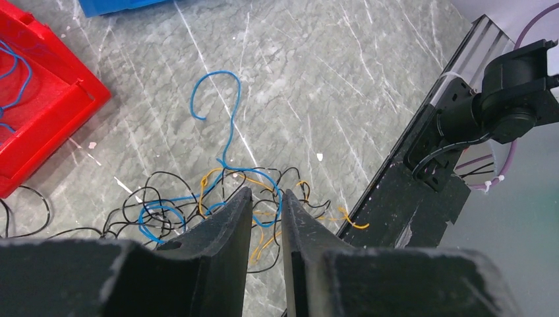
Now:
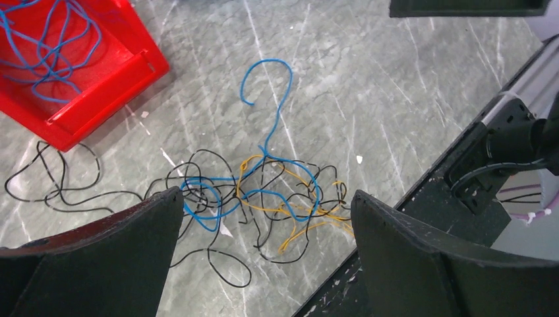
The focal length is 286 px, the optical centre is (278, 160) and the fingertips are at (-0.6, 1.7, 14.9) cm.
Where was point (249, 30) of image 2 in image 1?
[191, 45]
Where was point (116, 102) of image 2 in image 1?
[56, 136]
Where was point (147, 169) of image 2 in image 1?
[103, 201]
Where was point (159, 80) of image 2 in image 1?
[103, 108]
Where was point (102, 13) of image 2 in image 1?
[29, 48]
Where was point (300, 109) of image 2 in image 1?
[254, 116]
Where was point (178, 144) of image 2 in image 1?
[133, 171]
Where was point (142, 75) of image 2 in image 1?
[81, 105]
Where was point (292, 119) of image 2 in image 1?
[247, 127]
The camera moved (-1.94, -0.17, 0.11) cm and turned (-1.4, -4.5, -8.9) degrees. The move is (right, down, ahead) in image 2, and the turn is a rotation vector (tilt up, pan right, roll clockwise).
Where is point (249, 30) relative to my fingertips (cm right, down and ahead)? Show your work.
Same point in image 1: (191, 45)
Lens distortion: small
With the camera's turn undone = (191, 45) rotated by (1.4, 4.5, 8.9) degrees = (233, 29)
Shift in x = 233 − 249 = -16 px
Pixels from centre = 233 − 278 = -45 px
Depth = (focal length × move right − pixels from centre × move ahead) ÷ shift = (286 × (-1.94) − (-45) × 0.11) ÷ (-16) = (-554.84 − (-4.95)) ÷ (-16) = -549.89 ÷ (-16) = 34.4 cm
Right of the camera ≈ -3.5 cm
Down from the camera ≈ -15.8 cm
From the fingertips = (right, down, depth) − fingertips = (-3.5, -15.8, 34.4) − (-0.6, 1.7, 14.9) = (-2.9, -17.5, 19.5) cm
Between the fingers? no
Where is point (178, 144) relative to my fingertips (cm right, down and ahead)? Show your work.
Same point in image 1: (133, 171)
Lens distortion: small, but the parallax is too slight for a reliable depth
Estimated depth ≈ 29.0 cm
Right of the camera = (x − centre x) × depth ÷ focal length = (178 − 278) × 29.0 ÷ 286 = -10.1 cm
Down from the camera = (y − centre y) × depth ÷ focal length = (144 − 160) × 29.0 ÷ 286 = -1.6 cm
From the fingertips = (right, down, depth) − fingertips = (-10.1, -1.6, 29.0) − (-0.6, 1.7, 14.9) = (-9.5, -3.3, 14.1) cm
Between the fingers? no
